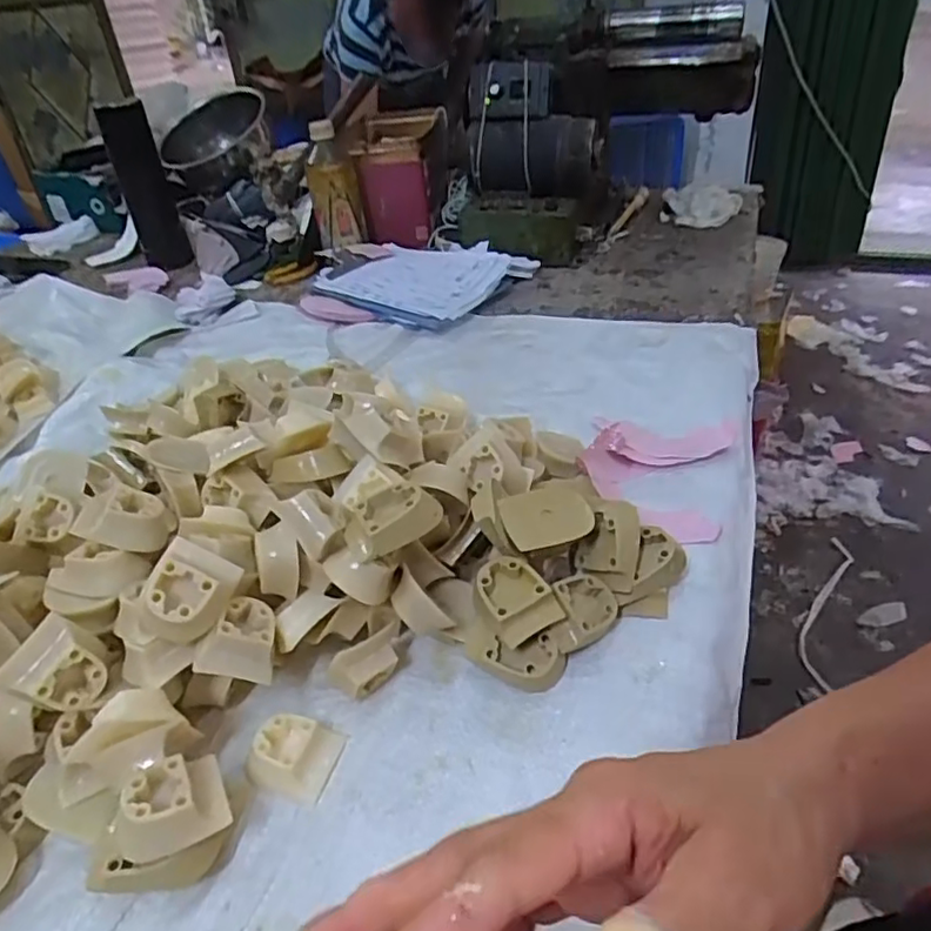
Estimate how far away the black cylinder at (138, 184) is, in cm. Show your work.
Opposite edges: (116, 103), (173, 270)
Actual size ≈ 25.0 cm
Size in pixels = √((173 - 116)² + (270 - 103)²) = 176 px
Focal length ≈ 690 px
Distance = focal length × actual size / size in pixels = 690 × 25.0 / 176 = 98.0 cm
